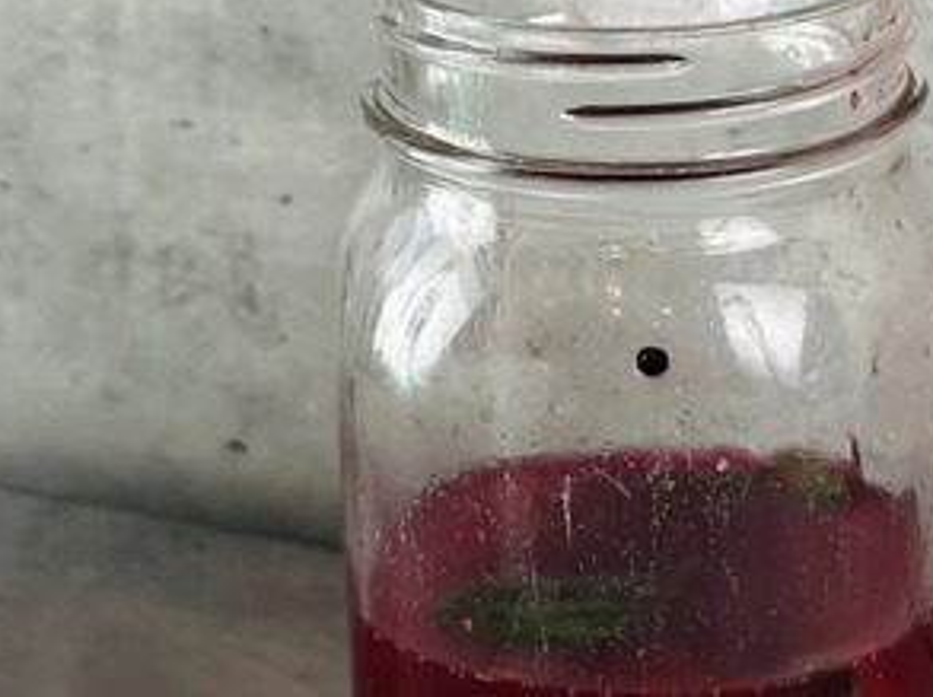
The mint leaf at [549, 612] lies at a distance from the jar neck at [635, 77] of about 2.7 in.
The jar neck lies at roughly 19.6 in from the camera.
